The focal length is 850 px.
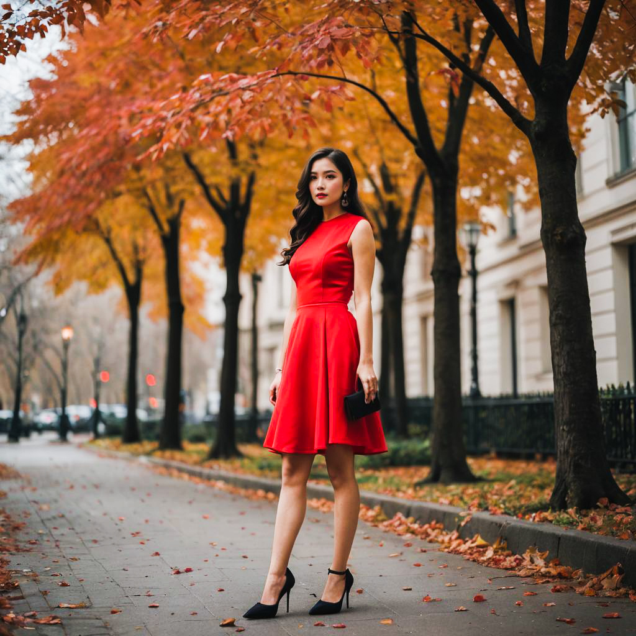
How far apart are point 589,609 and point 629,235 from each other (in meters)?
12.7

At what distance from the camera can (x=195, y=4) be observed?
26.8 ft

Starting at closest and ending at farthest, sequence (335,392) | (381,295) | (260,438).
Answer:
(335,392), (260,438), (381,295)

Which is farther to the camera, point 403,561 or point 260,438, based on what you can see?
point 260,438

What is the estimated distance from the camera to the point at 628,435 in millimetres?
10656

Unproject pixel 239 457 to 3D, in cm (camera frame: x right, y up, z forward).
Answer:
(-153, -272, 1653)

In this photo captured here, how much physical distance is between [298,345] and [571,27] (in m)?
5.79

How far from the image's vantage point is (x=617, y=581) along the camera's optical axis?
4.86m

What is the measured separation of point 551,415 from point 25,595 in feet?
35.4

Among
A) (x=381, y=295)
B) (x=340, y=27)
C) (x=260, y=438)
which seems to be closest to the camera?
(x=340, y=27)

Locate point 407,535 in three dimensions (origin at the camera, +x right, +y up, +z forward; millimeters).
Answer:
(802, -1940, 7582)

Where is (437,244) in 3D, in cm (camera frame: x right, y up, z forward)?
(145, 89, 1030)

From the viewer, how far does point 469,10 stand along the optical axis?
26.9 feet

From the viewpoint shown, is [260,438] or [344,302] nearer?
[344,302]

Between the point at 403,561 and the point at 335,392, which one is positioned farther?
the point at 403,561

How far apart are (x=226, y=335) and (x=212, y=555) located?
10573 millimetres

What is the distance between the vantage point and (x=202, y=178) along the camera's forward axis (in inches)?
646

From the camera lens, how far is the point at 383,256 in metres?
18.5

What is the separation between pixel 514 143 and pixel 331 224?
9613 millimetres

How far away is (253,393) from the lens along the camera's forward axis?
24031 mm

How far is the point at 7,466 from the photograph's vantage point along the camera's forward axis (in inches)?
668

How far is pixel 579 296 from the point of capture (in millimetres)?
6727

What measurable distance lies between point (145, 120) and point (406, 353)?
22.8 meters
